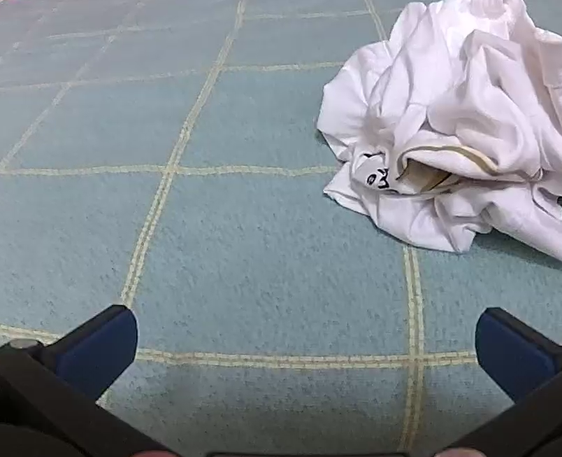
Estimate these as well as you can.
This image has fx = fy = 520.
Roughly how far is the surface at (x=245, y=288) from the surface at (x=131, y=155) in the actual scene? 15.6 centimetres
Camera distance of the surface at (x=9, y=314)? 26.8 centimetres
Assess if the surface at (x=448, y=249) is at a larger distance from the camera than the surface at (x=180, y=204). Reply YES or NO. NO
distance the surface at (x=180, y=204) and the surface at (x=9, y=314) 12.8 centimetres
How far into the scene is the surface at (x=131, y=155), counting from the camera? 37.1 centimetres
